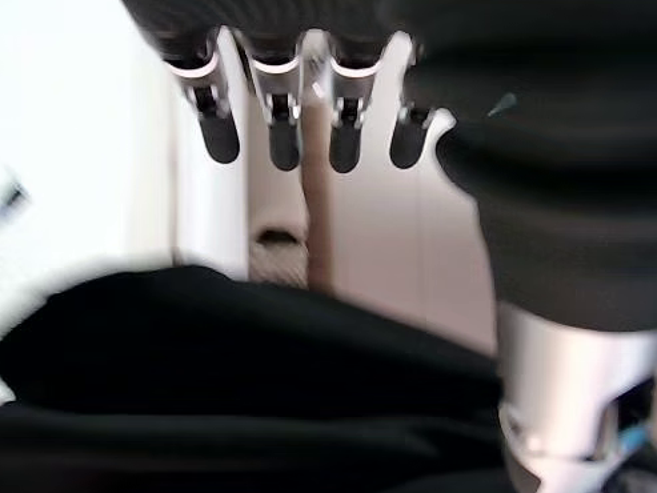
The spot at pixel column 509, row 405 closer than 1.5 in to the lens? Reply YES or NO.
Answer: NO
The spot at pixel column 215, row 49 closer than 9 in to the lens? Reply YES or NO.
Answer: YES
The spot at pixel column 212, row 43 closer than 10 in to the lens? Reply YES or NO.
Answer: YES
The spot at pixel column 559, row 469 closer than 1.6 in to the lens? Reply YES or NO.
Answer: NO
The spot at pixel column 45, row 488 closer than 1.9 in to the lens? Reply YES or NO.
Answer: NO
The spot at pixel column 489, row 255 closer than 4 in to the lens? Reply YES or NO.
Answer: YES
